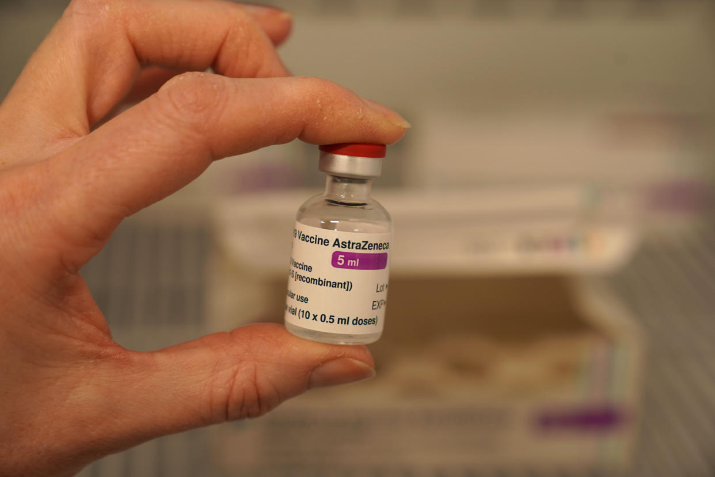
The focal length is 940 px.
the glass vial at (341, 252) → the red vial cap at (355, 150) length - 2 cm
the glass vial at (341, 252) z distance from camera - 20 cm
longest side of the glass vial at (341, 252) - 4 cm
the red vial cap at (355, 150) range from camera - 20 cm
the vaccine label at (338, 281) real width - 2 cm
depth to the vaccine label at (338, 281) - 20 cm
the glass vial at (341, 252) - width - 2 cm
